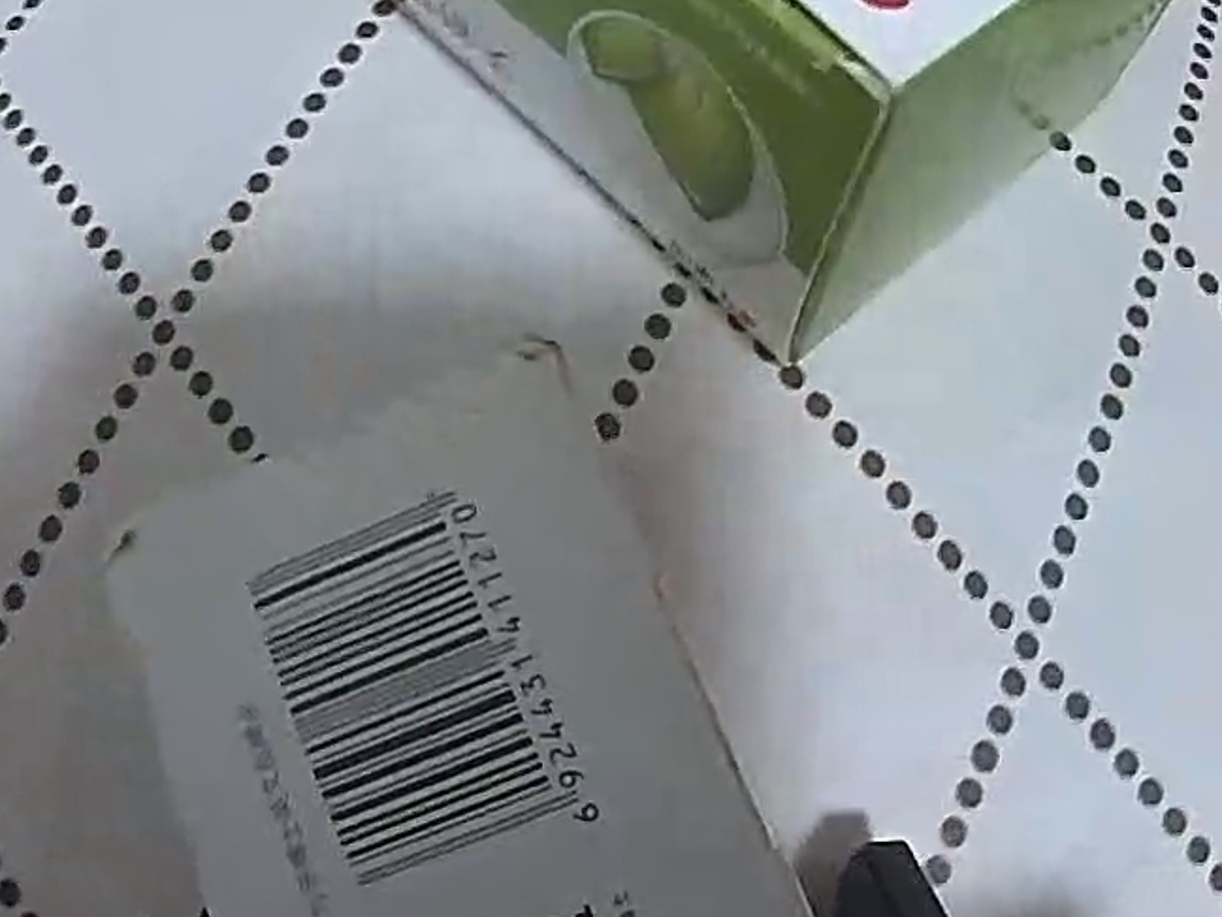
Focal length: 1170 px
Query: For the barcode near (388, 658) to end up horizontally centred in the image, which way sideways does it need to move?
(A) right
(B) left
Result: (A)
Query: Is the barcode near (388, 658) too big across to fit between gripper fingers set to 30mm?
(A) No
(B) Yes
Result: (A)
